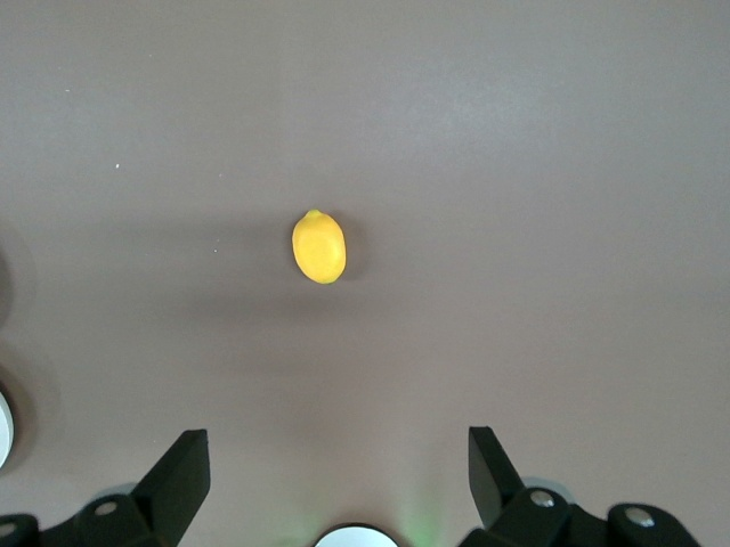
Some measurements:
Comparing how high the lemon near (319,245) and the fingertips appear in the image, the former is higher.
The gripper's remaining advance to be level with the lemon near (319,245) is 356 millimeters.
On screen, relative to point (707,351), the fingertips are lower.
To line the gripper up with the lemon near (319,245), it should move 41 millimeters to the left and 53 millimeters up.
